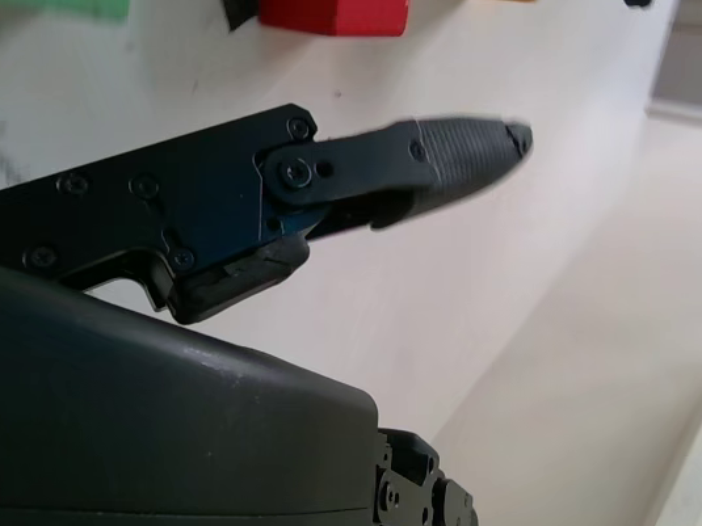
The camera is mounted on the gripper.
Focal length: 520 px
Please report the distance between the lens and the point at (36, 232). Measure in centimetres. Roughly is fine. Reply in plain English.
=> The point at (36, 232) is at a depth of 7 cm.
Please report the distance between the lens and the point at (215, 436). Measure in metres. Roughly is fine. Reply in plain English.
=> Measured from the camera, the point at (215, 436) is 0.06 m away.
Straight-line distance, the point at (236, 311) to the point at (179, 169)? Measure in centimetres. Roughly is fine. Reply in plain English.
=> The estimated distance from the point at (179, 169) to the point at (236, 311) is 22 cm.
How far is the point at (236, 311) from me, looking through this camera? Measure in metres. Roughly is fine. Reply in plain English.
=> The point at (236, 311) sits 0.29 m from the camera.
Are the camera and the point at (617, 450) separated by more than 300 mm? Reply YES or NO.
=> YES
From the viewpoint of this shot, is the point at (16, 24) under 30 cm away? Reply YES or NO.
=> YES
